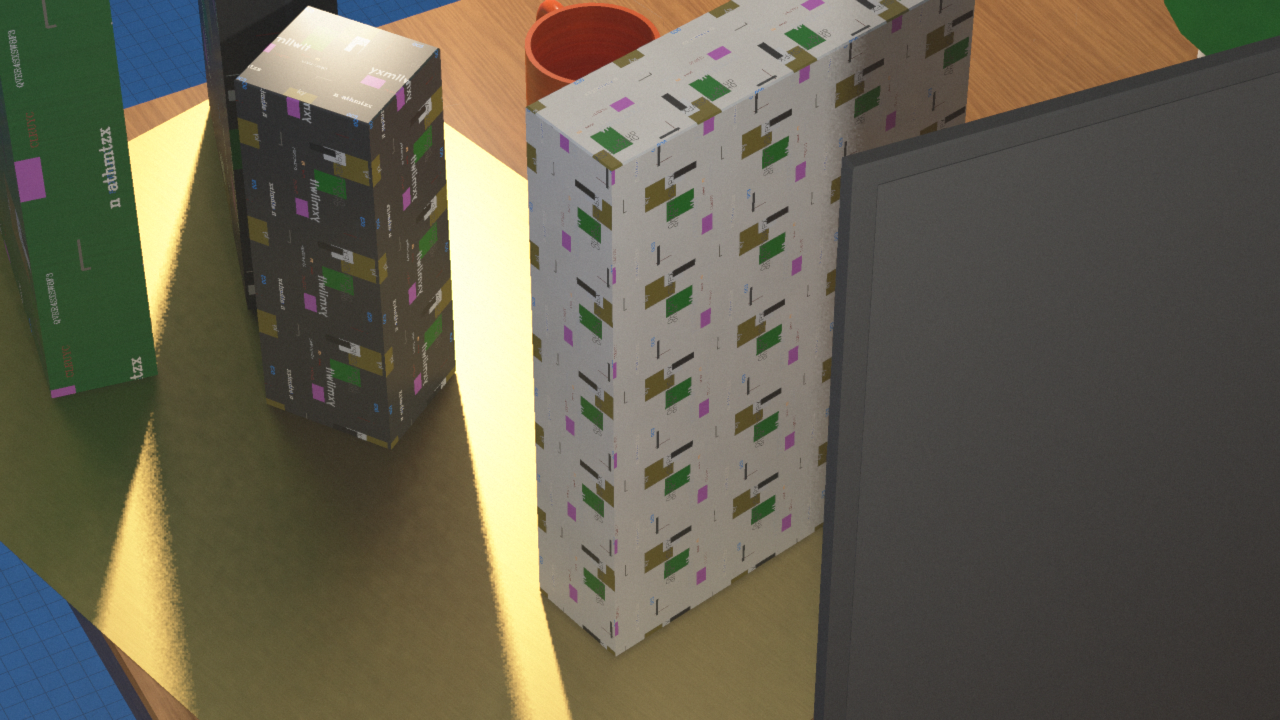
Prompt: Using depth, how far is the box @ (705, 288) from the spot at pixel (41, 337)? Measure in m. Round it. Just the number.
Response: 0.4

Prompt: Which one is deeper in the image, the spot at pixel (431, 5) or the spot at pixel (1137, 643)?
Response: spot at pixel (431, 5)

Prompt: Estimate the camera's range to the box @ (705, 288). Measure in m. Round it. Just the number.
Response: 1.5

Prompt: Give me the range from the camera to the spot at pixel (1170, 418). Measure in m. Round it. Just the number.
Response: 1.2

